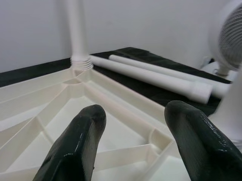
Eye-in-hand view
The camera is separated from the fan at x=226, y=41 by 56.4 centimetres.
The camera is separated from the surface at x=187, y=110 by 8.2 centimetres.
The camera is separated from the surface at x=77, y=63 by 35.8 centimetres.
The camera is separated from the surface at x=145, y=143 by 23.2 centimetres.
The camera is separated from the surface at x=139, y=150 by 21.5 centimetres.
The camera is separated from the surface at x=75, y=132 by 6.7 centimetres.
